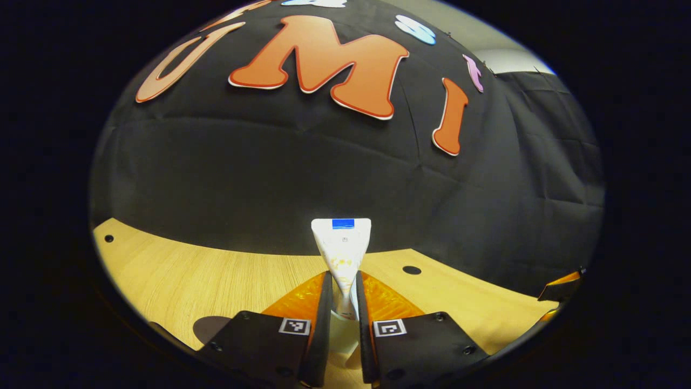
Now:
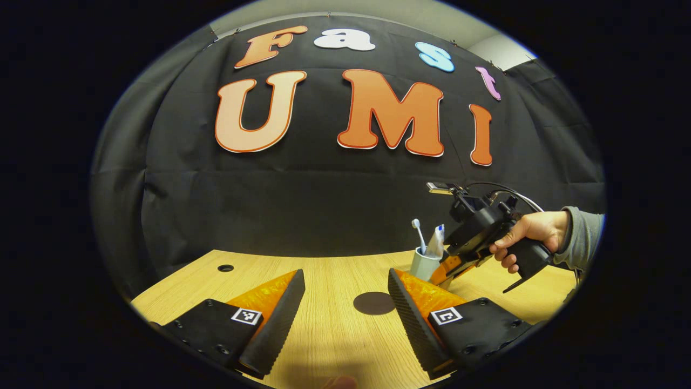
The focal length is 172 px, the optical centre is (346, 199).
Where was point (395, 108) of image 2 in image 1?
[330, 49]
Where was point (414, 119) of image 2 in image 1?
[356, 64]
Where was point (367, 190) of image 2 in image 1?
[251, 151]
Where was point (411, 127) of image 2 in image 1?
[346, 72]
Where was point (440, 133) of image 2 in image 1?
[393, 91]
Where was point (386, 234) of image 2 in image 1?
[280, 227]
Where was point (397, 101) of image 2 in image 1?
[337, 43]
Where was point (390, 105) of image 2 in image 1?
[324, 45]
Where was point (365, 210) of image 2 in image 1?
[246, 184]
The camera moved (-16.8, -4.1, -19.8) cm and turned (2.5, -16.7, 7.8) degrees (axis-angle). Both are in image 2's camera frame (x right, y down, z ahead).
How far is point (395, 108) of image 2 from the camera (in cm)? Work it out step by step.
Match in image 1: (330, 49)
Lens distortion: too large to triangulate
Depth ≈ 46.2 cm
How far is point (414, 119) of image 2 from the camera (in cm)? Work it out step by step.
Match in image 1: (356, 64)
Lens distortion: too large to triangulate
Depth ≈ 48.0 cm
